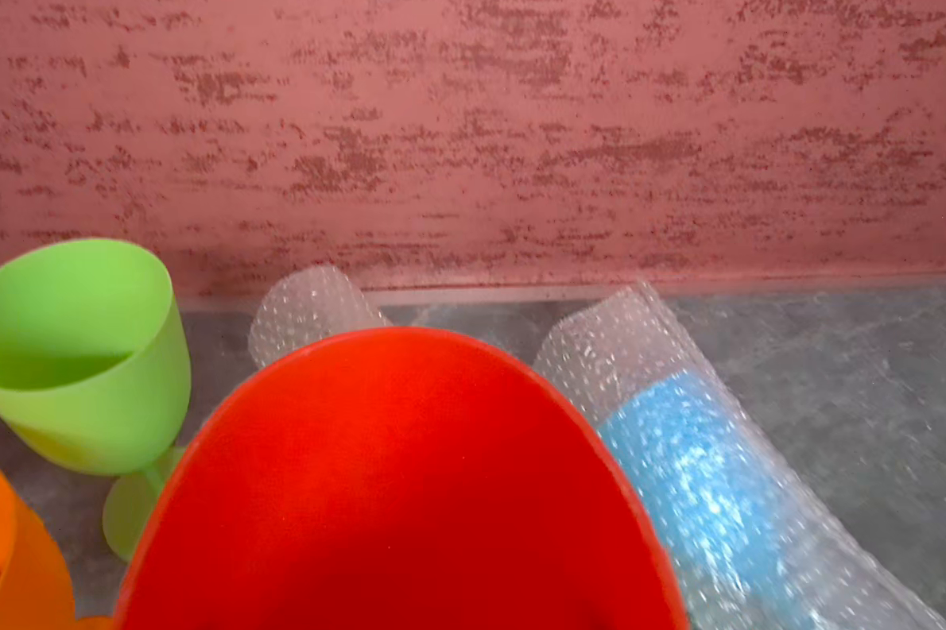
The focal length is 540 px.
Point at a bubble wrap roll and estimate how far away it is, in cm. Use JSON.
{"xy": [313, 307], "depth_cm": 33.1}
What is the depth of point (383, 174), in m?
0.408
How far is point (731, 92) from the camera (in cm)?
38.6
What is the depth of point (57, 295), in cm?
24.9
